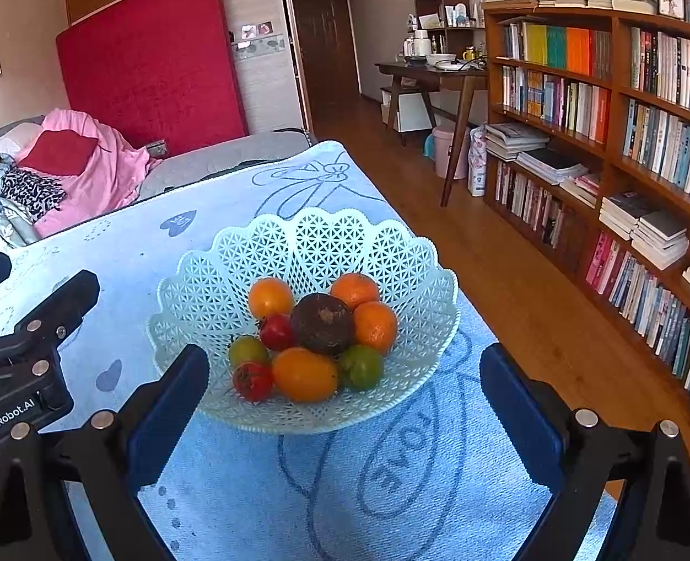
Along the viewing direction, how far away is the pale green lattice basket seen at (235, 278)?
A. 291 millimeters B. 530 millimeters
A.

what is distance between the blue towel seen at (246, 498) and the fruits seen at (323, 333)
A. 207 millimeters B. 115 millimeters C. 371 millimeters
B.

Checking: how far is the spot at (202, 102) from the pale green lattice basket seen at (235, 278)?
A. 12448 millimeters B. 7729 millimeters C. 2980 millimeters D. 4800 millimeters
C.

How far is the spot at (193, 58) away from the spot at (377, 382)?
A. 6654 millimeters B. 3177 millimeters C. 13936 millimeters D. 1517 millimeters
B.

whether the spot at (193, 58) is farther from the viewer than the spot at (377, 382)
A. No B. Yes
B.

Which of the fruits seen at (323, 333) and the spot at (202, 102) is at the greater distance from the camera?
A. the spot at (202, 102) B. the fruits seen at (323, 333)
A.

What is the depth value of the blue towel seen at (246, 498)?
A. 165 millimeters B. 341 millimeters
A.

